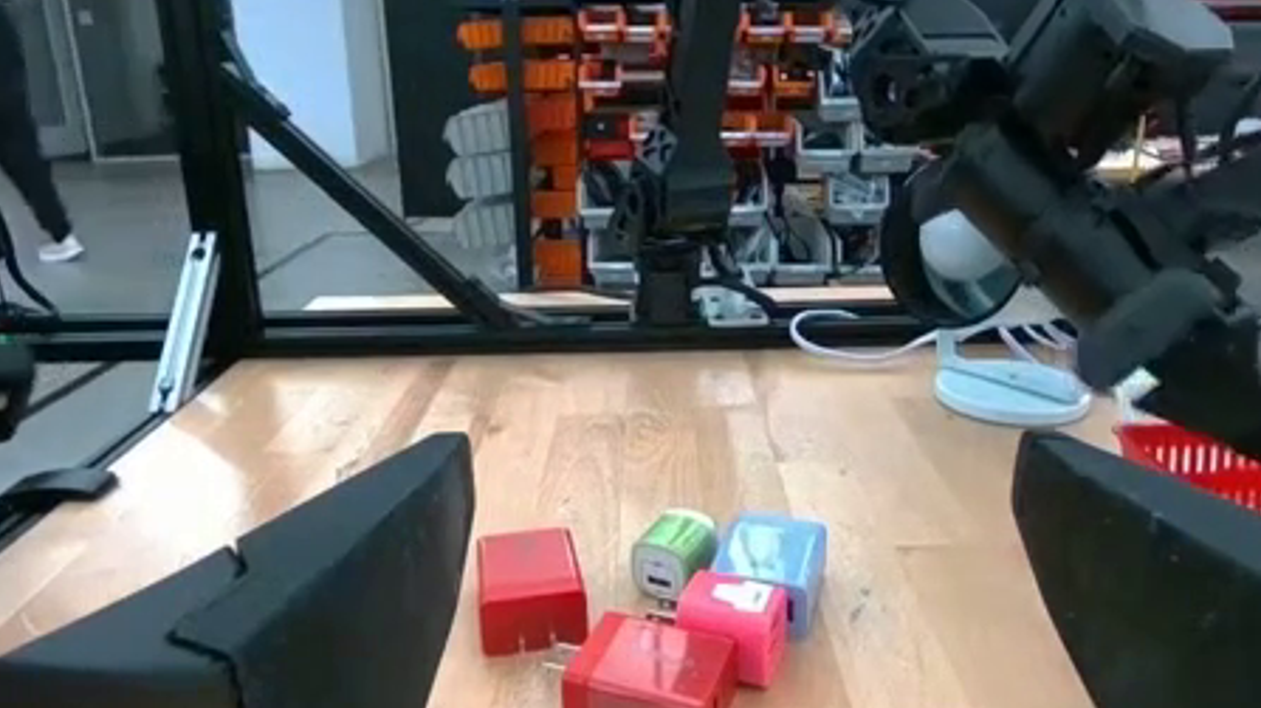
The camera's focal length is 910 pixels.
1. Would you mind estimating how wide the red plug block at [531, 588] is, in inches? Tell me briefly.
Just about 1.7 inches.
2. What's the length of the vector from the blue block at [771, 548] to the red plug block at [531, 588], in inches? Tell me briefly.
It comes to 4.2 inches.
